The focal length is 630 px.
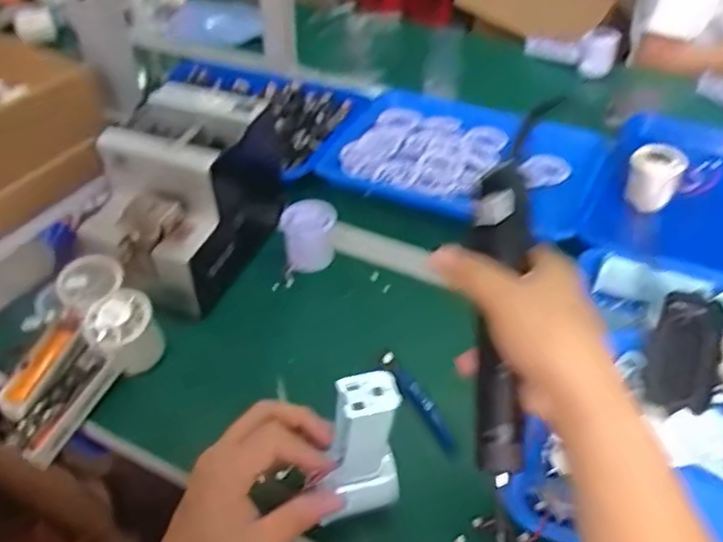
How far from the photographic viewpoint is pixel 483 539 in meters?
0.458

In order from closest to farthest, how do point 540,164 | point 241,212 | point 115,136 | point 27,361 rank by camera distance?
point 27,361 → point 115,136 → point 241,212 → point 540,164

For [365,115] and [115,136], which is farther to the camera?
[365,115]

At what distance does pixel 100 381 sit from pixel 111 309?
62 mm

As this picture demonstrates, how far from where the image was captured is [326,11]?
1.127 metres

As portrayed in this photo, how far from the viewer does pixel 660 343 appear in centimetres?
57.0

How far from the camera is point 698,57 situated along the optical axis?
1.121m

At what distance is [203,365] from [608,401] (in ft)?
1.266

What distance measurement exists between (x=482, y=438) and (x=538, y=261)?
12.1 centimetres

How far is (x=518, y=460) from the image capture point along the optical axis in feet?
1.325

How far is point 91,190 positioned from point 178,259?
0.460ft

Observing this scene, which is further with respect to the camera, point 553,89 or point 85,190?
point 553,89

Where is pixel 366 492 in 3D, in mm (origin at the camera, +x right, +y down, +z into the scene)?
(4, 158, 451)

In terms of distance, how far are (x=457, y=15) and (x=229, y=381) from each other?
1.381 m

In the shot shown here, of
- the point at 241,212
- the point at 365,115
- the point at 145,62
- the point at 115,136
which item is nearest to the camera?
the point at 115,136

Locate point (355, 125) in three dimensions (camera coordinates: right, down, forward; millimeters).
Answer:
(-9, -205, 887)

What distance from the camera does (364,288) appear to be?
66.0 cm

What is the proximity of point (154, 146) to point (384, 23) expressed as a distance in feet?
2.407

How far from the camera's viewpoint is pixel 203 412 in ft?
2.069

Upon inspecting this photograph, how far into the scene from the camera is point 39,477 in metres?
1.095

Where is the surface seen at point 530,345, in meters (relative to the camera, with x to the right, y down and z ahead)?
(0.102, 0.045, 0.381)

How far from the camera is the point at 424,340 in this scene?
617 millimetres

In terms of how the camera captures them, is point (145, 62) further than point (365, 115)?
Yes
